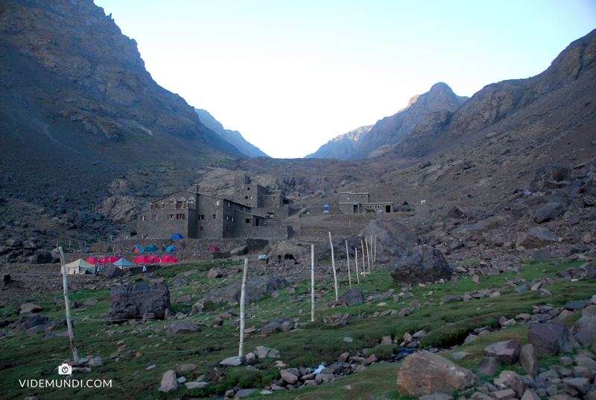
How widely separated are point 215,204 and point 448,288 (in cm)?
4149

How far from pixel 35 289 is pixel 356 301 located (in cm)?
3301

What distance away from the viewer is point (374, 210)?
2704 inches

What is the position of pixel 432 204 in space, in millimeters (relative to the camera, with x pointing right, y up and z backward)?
(26600, -958, -70375)

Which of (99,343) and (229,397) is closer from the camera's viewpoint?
(229,397)

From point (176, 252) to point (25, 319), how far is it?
78.2ft

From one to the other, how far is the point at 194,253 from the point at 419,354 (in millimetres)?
40761

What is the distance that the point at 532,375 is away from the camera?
7.91 meters

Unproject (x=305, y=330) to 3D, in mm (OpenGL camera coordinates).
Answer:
(355, -5904, -16156)

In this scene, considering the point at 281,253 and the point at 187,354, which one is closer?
the point at 187,354

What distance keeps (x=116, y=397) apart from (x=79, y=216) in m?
74.0

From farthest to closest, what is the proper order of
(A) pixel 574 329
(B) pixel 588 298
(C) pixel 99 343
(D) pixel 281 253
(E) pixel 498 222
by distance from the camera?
(D) pixel 281 253
(E) pixel 498 222
(C) pixel 99 343
(B) pixel 588 298
(A) pixel 574 329

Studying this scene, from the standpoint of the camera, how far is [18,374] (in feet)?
40.5

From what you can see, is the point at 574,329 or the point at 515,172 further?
the point at 515,172

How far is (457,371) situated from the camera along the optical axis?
7.69 metres

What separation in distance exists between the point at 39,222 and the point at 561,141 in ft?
311

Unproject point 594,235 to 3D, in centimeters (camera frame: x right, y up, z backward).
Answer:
(1943, -232, -2328)

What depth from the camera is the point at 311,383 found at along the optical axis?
1055 centimetres

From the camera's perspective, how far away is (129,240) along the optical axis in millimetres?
50781

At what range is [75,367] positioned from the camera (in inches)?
491

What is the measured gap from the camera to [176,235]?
2115 inches

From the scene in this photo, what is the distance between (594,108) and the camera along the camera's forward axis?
2704 inches

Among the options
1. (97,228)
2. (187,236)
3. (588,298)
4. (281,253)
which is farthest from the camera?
(97,228)
